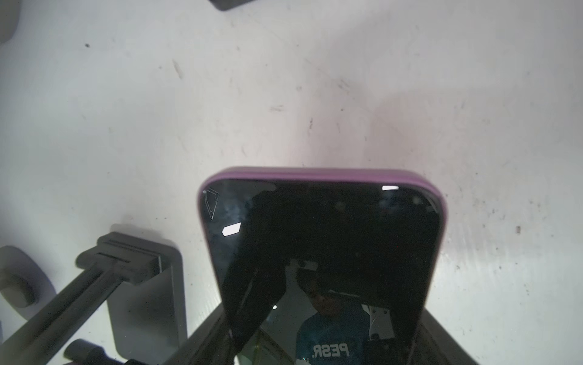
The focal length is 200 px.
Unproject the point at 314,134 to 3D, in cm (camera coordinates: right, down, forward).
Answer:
(0.1, -3.0, 11.1)

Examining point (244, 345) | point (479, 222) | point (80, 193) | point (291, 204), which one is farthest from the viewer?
point (80, 193)

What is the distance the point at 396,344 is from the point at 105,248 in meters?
0.192

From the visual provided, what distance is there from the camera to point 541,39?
8.3 centimetres

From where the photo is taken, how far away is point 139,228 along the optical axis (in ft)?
0.503

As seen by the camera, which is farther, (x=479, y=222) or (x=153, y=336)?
(x=153, y=336)

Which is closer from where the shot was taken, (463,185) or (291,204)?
(291,204)

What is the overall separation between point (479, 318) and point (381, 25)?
0.154m

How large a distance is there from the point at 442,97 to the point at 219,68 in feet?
0.384

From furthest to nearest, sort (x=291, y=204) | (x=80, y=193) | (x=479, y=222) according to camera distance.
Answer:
(x=80, y=193)
(x=479, y=222)
(x=291, y=204)

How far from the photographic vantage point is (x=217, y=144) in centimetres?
12.4

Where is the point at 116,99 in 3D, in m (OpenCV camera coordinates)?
(-0.129, -0.057, 0.132)

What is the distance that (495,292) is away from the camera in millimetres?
110

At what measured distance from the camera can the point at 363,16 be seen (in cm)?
9.5

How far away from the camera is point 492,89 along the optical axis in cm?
9.0

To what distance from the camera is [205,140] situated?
12.5 centimetres

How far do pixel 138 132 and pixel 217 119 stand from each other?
0.061m

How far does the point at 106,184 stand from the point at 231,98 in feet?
0.397

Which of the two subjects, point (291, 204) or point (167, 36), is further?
point (167, 36)

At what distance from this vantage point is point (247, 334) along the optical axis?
0.263ft

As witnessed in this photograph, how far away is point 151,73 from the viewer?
4.85 inches

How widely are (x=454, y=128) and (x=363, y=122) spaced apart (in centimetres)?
4.2

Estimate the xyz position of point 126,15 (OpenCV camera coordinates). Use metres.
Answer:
(-0.110, -0.097, 0.119)
